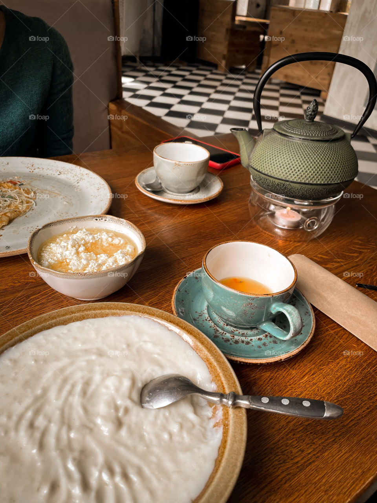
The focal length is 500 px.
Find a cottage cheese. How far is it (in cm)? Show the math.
Pixel: (86, 250)
Edges: (37, 254), (135, 247)
Apparent span = √((135 − 37)² + (254 − 247)²) = 98 px
Physical span ≈ 11.4 cm
Depth = focal length × physical span ÷ apparent span = 500 × 11.4 ÷ 98 = 58.2 cm
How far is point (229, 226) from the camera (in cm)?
73.6
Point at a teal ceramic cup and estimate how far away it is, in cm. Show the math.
Pixel: (251, 303)
Edges: (208, 251), (301, 328)
Apparent span = √((301 − 208)² + (328 − 251)²) = 121 px
Physical span ≈ 12.8 cm
Depth = focal length × physical span ÷ apparent span = 500 × 12.8 ÷ 121 = 52.9 cm
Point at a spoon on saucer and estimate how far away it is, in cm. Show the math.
Pixel: (267, 404)
Edges: (143, 389), (342, 411)
Apparent span = √((342 − 143)² + (411 − 389)²) = 200 px
Physical span ≈ 17.0 cm
Depth = focal length × physical span ÷ apparent span = 500 × 17.0 ÷ 200 = 42.5 cm
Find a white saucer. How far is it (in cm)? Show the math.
Pixel: (188, 198)
Edges: (136, 185), (220, 192)
Apparent span = √((220 − 136)² + (192 − 185)²) = 84 px
Physical span ≈ 13.7 cm
Depth = focal length × physical span ÷ apparent span = 500 × 13.7 ÷ 84 = 81.5 cm
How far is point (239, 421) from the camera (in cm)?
41.0
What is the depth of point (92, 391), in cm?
43.8
